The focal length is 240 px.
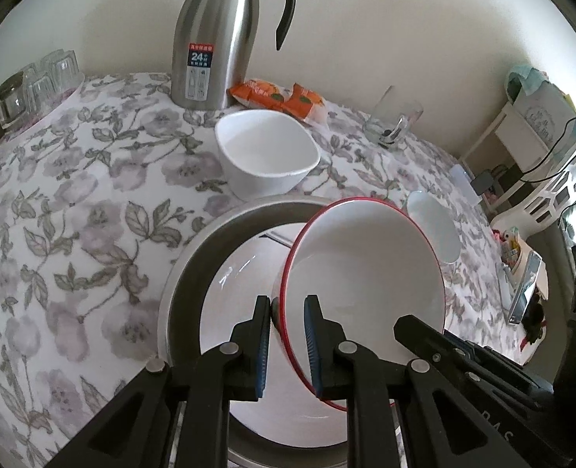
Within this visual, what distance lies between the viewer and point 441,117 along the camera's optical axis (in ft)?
1.694

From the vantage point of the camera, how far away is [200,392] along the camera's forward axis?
5.6cm

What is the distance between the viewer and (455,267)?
1.099 feet

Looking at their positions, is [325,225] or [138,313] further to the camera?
[138,313]

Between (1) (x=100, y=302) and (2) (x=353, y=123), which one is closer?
(1) (x=100, y=302)

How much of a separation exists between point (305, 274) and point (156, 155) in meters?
0.250

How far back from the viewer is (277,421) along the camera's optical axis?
0.400 ft

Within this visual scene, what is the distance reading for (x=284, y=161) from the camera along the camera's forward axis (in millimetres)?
293

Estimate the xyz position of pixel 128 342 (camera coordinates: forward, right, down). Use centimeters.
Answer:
(16.0, -13.9, 9.4)

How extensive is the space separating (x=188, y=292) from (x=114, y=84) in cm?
47.9

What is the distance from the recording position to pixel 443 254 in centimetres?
29.2

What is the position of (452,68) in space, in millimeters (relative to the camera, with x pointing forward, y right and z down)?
(386, 412, -418)

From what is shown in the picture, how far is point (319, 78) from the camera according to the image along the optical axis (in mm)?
451

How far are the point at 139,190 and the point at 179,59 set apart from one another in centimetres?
20.7

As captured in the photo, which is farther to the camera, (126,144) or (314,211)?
(126,144)

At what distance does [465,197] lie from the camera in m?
0.480

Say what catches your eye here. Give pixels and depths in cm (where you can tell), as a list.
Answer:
- orange snack packet (282, 97): 35.3 cm
- large grey-rimmed plate (192, 258): 15.8 cm
- red-rimmed white bowl (364, 281): 15.6 cm
- steel thermos jug (211, 43): 23.8 cm
- squarish white bowl (266, 156): 30.2 cm
- cluttered shelf (539, 129)

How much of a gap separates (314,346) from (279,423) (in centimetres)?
9.2
